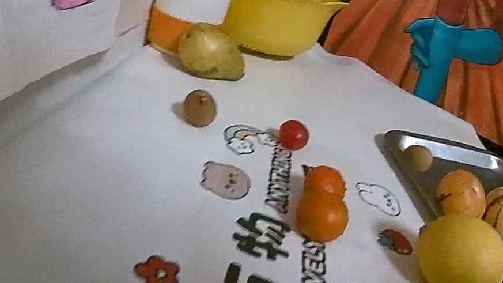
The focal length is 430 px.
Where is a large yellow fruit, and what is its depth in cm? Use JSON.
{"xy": [461, 252], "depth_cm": 21.3}
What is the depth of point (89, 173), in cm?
24.4
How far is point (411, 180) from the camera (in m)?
0.348
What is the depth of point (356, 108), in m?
0.469
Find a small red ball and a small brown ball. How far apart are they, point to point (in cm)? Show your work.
Small red ball: at (291, 135), depth ≈ 32.9 cm
Small brown ball: at (199, 104), depth ≈ 31.5 cm
Offset in the image plane ≈ 7.7 cm
Depth offset = 32.9 - 31.5 = 1.4 cm
Total distance = √(offset in the image plane² + depth offset²) = √(7.7² + 1.4²) = 7.8 cm
